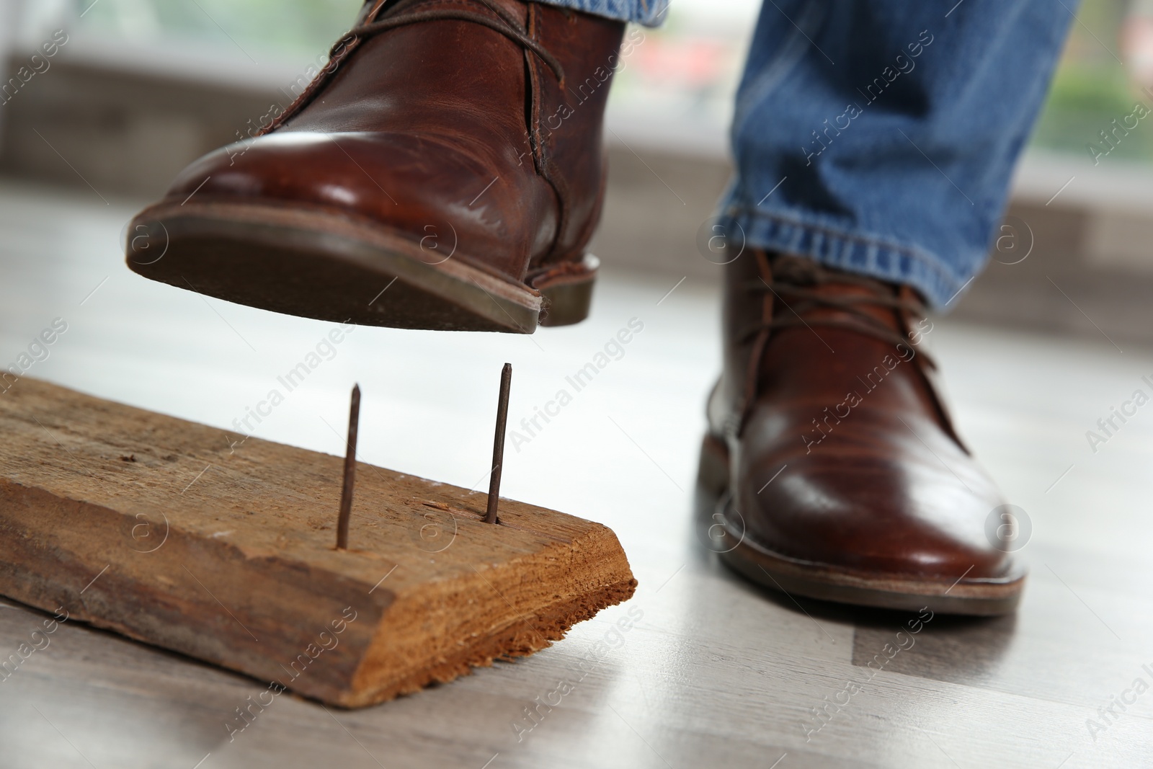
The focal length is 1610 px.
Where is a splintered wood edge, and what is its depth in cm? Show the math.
Position in the image: (507, 624)
Endpoints: (339, 700), (622, 559)
Size in the image = sqrt((622 - 339)^2 + (700 - 559)^2) = 316 px
Actual size: about 10.0 cm
Distance = focal length * actual size / size in the image = 1610 * 10.0 / 316 = 50.9 cm
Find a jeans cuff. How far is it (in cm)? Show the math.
Position in the image: (845, 251)
Endpoints: (723, 215), (965, 286)
Size in the image = sqrt((965 - 723)^2 + (286 - 215)^2) = 252 px
Actual size: about 11.0 cm
Distance = focal length * actual size / size in the image = 1610 * 11.0 / 252 = 70.3 cm
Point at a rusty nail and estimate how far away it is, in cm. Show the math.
Position in the image: (349, 472)
Endpoints: (341, 549), (357, 384)
Size in the image = sqrt((357 - 341)^2 + (549 - 384)^2) = 166 px
Actual size: about 5.1 cm
Distance = focal length * actual size / size in the image = 1610 * 5.1 / 166 = 49.5 cm
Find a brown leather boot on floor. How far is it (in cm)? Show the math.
Position in the image: (845, 450)
Endpoints: (745, 256), (932, 609)
Size in the image = sqrt((932 - 745)^2 + (609 - 256)^2) = 399 px
Actual size: about 16.0 cm
Distance = focal length * actual size / size in the image = 1610 * 16.0 / 399 = 64.6 cm
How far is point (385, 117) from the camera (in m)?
0.547
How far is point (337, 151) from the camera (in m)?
0.510
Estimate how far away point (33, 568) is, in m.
0.517
